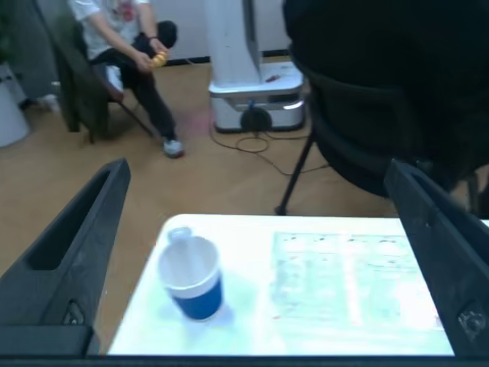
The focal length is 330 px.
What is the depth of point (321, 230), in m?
0.50
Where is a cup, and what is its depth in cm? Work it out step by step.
Pixel: (188, 263)
Endpoints: (186, 229), (193, 319)
Apparent span = √((193 - 186)² + (319 - 229)²) = 90 px
Actual span ≈ 11.2 cm
Distance = focal length × actual span / apparent span = 330 × 11.2 / 90 = 41.1 cm
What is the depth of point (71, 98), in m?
2.09
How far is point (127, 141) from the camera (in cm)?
224.6
